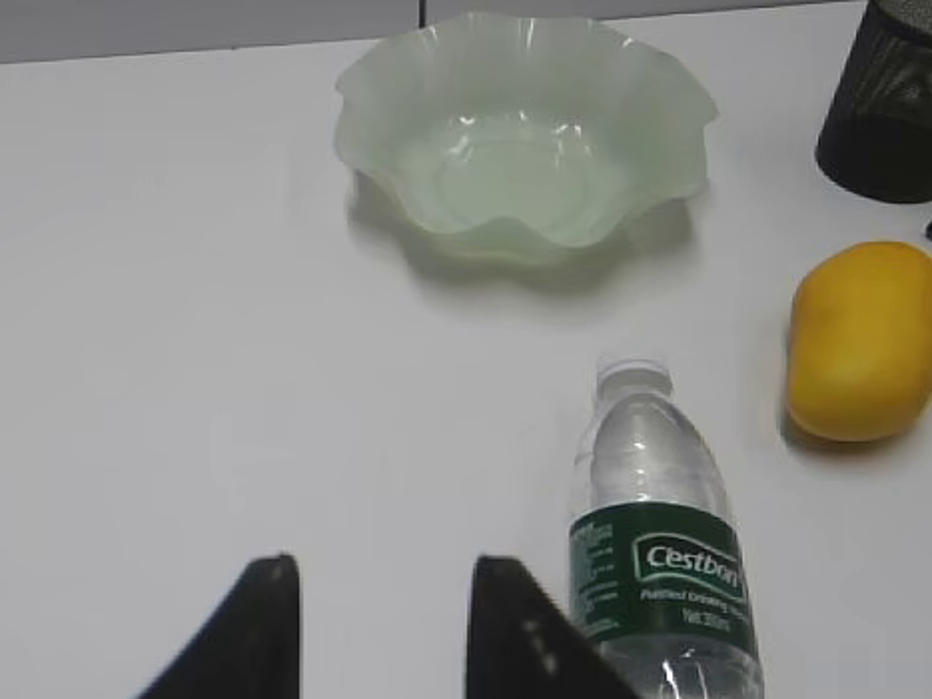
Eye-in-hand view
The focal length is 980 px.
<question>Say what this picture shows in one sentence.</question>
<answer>A robot gripper's dark fingers reach over a white surface holding a pale green wavy-edged bowl, a clear water bottle, a rounded yellow object and part of a black object.</answer>
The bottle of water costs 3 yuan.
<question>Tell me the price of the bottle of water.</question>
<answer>3 yuan.</answer>
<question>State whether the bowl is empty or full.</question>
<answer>Empty.</answer>
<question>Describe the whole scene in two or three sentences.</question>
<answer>A white tabletop holds a pale green bowl with a wavy rim near the back and a clear plastic bottle with a green Cestbon label toward the front. On the right are a smooth yellow object, which looks like a fruit, and a dark object cut off by the edge of the picture. Two dark gripper fingers, out of focus, come in from the bottom.</answer>
<question>How close are the fingertips to the bottle located at <663, 562>, distance-wise (m)? Round it.</question>
<answer>0.25 metres.</answer>
